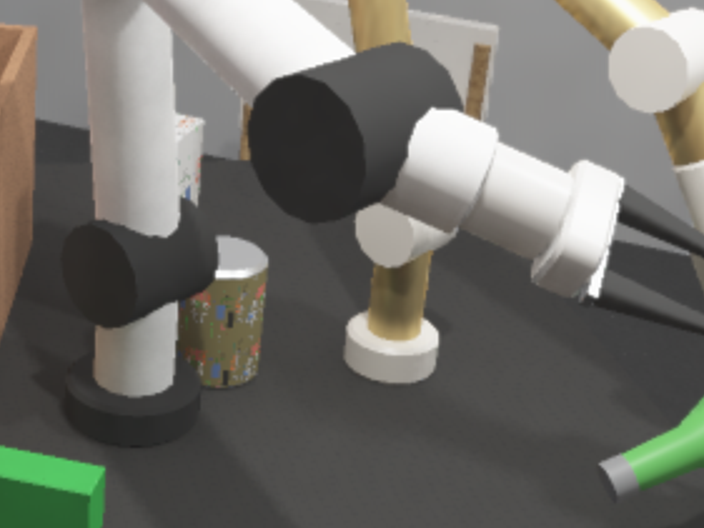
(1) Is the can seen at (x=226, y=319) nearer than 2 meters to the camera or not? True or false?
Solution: true
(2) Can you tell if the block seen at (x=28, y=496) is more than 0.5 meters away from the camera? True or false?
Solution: true
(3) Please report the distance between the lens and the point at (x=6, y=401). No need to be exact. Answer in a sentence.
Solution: The point at (x=6, y=401) is at a depth of 1.3 meters.
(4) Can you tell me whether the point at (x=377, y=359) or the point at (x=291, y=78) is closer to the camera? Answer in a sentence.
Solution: Between the point at (x=377, y=359) and the point at (x=291, y=78), the one closer to the camera is the point at (x=291, y=78).
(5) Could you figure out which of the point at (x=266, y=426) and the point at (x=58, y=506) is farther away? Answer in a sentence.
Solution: Comparing the point at (x=266, y=426) with the point at (x=58, y=506), the object at greater depth is the point at (x=266, y=426).
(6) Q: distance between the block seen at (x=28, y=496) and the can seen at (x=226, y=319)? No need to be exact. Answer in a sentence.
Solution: In the real scene, the block seen at (x=28, y=496) and the can seen at (x=226, y=319) are separated by 0.3 meters, point to point.
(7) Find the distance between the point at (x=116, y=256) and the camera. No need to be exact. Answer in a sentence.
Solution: In camera coordinates, the point at (x=116, y=256) has a depth of 1.2 meters.
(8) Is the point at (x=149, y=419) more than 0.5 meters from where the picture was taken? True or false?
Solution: true
